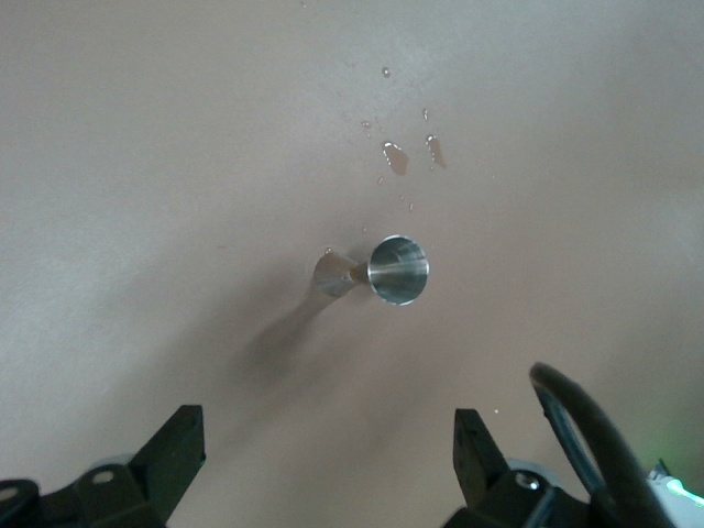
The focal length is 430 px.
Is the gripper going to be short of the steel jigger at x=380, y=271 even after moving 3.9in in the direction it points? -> Yep
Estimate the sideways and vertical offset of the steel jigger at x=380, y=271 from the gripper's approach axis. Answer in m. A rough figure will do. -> Right 0.03m, up 0.05m
